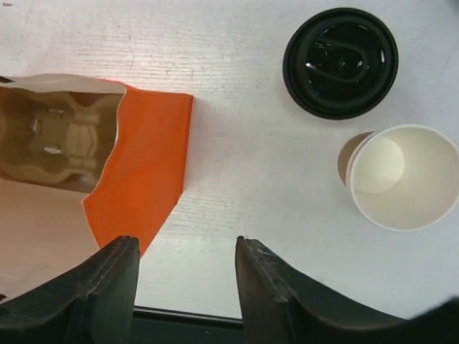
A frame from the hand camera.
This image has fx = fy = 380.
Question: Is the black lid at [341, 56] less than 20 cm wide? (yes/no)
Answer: yes

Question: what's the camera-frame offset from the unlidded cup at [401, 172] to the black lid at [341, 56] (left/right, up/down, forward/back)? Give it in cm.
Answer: left 9.7, then up 8.9, then back 8.8

